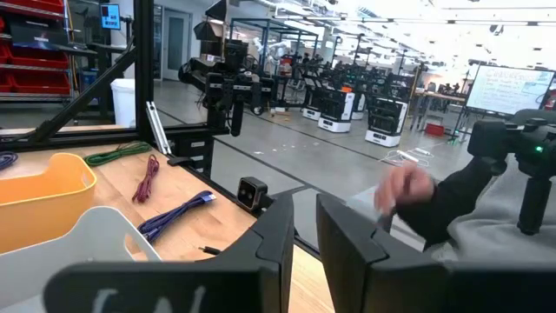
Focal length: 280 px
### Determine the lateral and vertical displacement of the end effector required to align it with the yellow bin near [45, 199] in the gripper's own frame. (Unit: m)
left: 0.262 and down: 0.087

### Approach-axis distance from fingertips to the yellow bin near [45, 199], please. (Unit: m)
0.167

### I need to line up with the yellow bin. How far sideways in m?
left: 0.262

